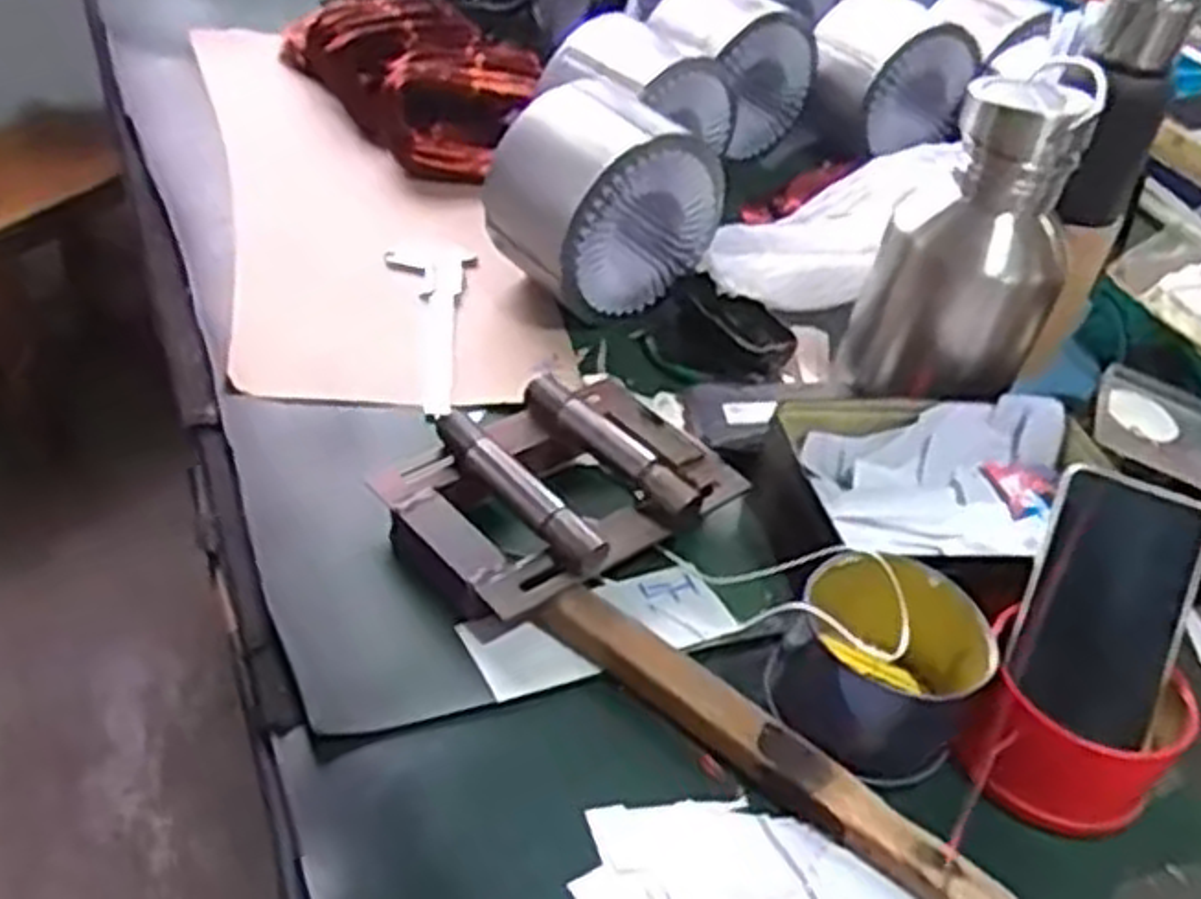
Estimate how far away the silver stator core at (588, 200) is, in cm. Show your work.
Edge pixels: (503, 134), (698, 263)
Real size ≈ 18.0 cm
Size in the image = √((698 − 503)² + (263 − 134)²) = 234 px
Focal length ≈ 1140 px
Depth = focal length × real size / size in the image = 1140 × 18.0 / 234 = 87.7 cm
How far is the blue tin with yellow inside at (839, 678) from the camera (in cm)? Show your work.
Edge pixels: (937, 570), (824, 751)
Real size ≈ 10.9 cm
Size in the image = √((937 − 824)² + (751 − 570)²) = 213 px
Depth = focal length × real size / size in the image = 1140 × 10.9 / 213 = 58.3 cm
